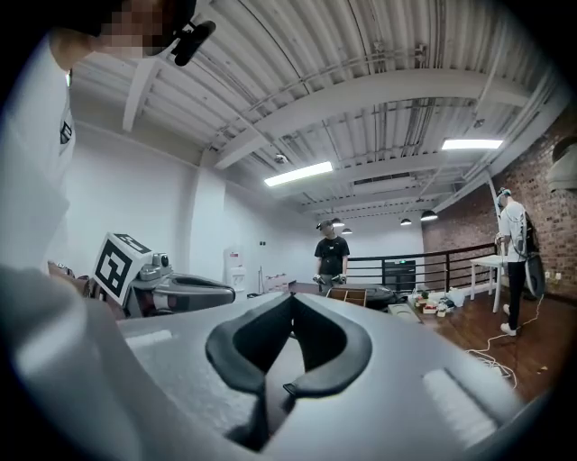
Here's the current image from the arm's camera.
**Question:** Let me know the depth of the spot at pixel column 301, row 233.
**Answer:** 509.3 cm

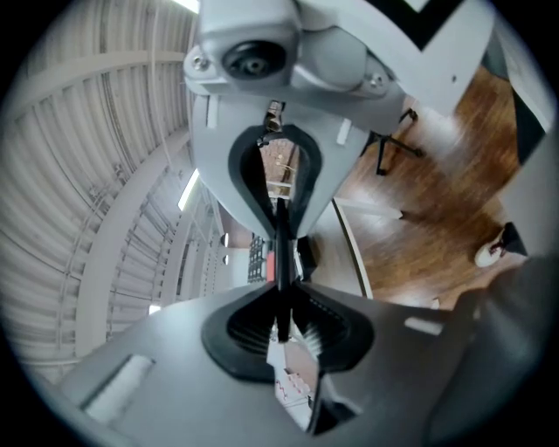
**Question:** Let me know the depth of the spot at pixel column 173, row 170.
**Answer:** 187.7 cm

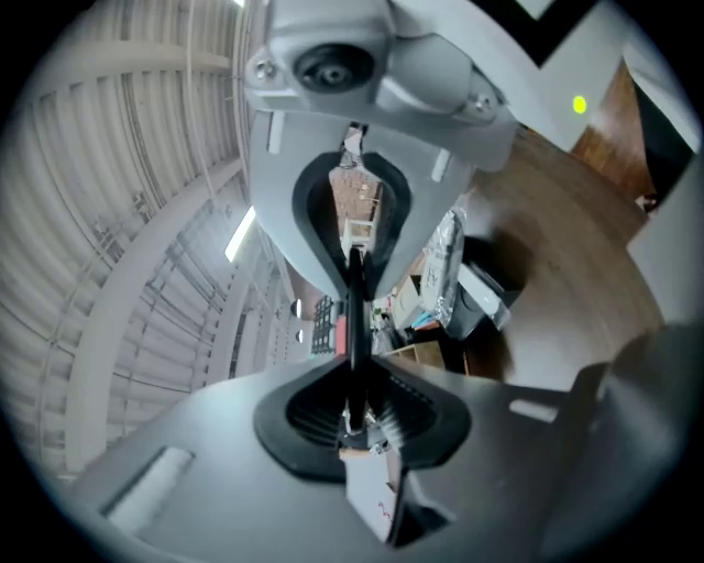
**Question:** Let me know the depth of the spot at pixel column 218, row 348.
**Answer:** 197.6 cm

